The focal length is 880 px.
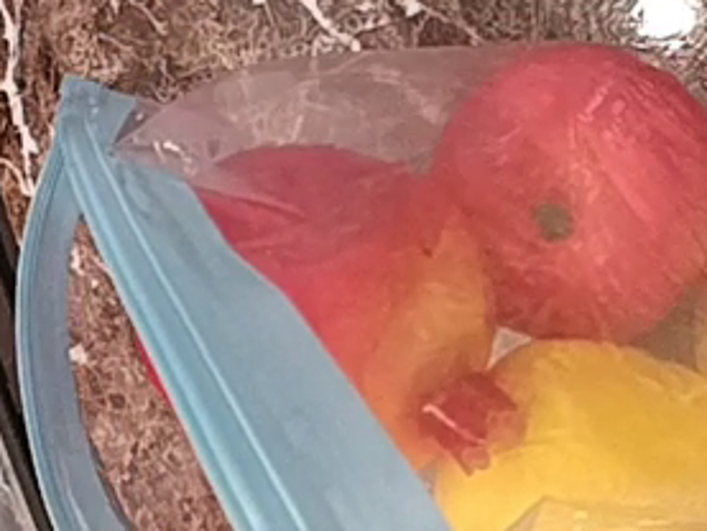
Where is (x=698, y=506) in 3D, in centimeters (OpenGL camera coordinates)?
(6.2, -4.5, -14.7)

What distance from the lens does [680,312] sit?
0.18m

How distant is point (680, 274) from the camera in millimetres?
181

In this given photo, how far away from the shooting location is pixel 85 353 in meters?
0.37

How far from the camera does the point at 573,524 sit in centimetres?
14.5

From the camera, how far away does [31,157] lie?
402 mm

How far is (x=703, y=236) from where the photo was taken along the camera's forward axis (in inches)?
7.23

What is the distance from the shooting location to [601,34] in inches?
10.08

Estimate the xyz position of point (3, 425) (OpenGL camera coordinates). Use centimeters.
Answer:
(-16.8, -7.9, -39.6)

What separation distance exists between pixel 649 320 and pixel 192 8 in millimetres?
249

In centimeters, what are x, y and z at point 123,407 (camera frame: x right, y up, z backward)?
(-9.5, -5.9, -35.1)

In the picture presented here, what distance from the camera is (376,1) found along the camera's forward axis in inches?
11.93

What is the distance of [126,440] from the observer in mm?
349
